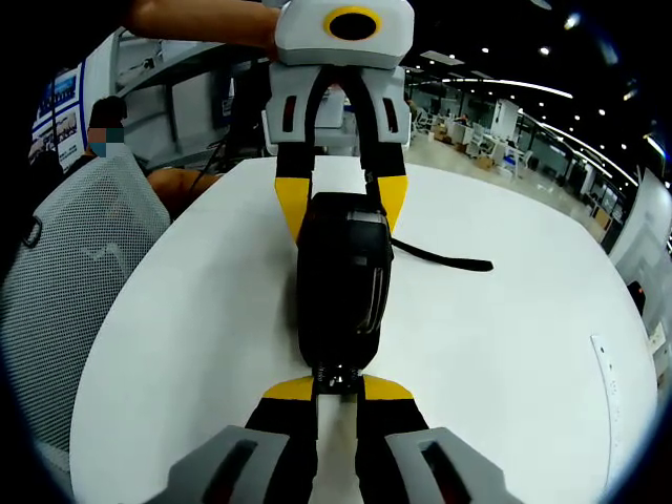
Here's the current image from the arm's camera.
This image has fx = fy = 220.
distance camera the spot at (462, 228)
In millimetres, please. ~270 millimetres
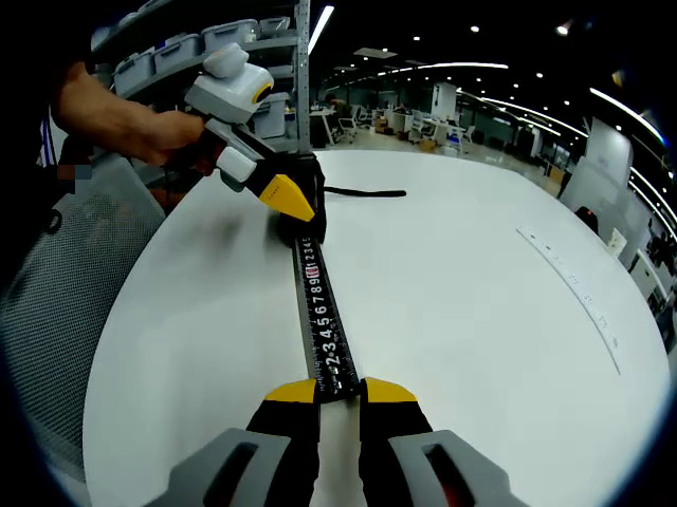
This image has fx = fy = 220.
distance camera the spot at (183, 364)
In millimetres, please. ~126 millimetres
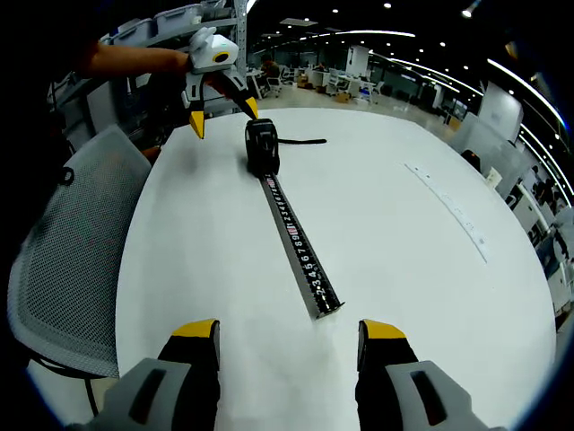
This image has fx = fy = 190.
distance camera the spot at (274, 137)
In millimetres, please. ~272 millimetres
